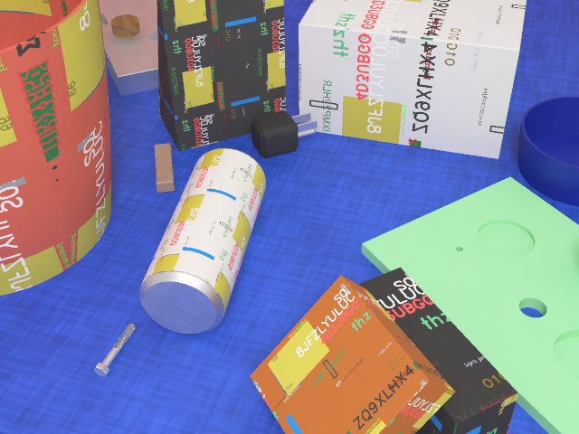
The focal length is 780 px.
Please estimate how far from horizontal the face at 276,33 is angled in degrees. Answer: 90
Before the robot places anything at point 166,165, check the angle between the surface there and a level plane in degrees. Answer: 1
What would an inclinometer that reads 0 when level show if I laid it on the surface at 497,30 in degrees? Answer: 0
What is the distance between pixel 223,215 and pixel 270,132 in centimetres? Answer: 13.4
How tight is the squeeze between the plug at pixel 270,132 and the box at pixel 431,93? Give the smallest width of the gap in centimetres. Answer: 0.5
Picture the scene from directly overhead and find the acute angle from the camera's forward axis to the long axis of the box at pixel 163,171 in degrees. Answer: 8
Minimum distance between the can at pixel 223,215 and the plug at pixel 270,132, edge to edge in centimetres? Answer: 5.5
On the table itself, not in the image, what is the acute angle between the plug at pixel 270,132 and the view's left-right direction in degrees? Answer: 22
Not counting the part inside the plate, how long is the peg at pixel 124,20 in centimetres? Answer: 1.1
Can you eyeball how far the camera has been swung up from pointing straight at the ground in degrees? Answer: 50
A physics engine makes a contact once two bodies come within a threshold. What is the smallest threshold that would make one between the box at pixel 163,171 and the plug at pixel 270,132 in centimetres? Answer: 6.5
